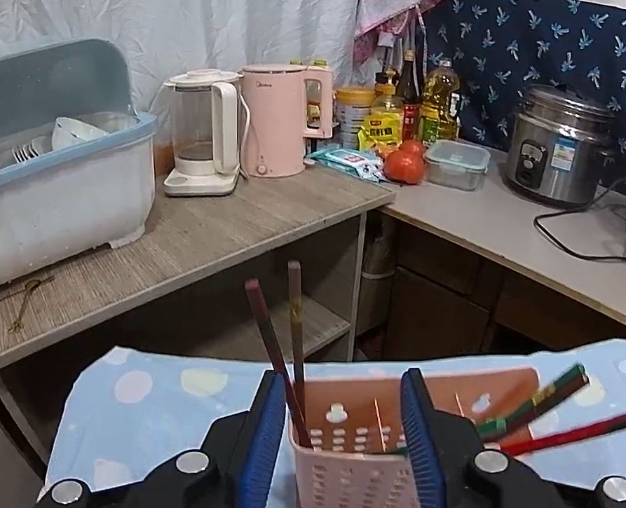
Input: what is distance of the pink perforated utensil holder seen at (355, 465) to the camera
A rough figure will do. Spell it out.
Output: twenty-five centimetres
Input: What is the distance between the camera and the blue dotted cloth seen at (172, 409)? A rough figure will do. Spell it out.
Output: forty-two centimetres
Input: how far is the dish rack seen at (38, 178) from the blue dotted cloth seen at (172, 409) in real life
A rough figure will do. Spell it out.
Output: thirty-four centimetres
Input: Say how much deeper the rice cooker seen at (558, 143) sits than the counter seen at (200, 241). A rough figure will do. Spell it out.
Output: sixteen centimetres
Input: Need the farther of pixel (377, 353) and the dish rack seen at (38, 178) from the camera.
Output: pixel (377, 353)
